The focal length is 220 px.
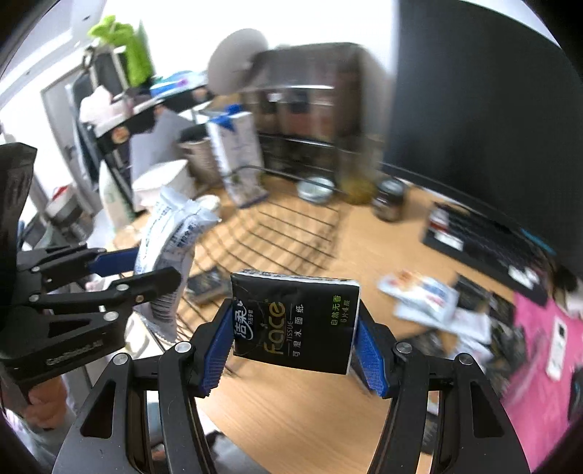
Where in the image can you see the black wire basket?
(292, 233)

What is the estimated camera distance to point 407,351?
0.222ft

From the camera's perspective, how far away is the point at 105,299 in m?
0.083

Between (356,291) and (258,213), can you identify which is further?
(258,213)

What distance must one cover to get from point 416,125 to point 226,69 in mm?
433

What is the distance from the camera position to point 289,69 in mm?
359

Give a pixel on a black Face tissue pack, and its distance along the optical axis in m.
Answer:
(295, 321), 0.097 m

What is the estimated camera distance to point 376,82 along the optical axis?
1.189ft

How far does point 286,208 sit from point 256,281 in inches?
14.36

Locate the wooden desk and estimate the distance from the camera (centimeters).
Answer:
(310, 412), 20.6 centimeters

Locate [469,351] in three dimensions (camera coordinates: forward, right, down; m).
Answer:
(0.188, 0.221, 0.132)

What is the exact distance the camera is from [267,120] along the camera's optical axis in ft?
1.453

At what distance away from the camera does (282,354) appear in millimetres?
99

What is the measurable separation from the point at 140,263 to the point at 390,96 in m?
0.346

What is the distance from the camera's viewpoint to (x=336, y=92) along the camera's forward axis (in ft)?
1.066

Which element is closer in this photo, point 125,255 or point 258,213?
point 125,255

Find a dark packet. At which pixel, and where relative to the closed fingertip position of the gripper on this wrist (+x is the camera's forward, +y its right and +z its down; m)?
(206,283), offset (0.192, -0.128, 0.022)

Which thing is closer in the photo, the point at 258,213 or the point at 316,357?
the point at 316,357

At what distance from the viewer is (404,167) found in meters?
0.279

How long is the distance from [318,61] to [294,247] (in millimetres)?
368

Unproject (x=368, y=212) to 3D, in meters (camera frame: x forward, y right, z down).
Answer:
(0.420, 0.153, -0.062)
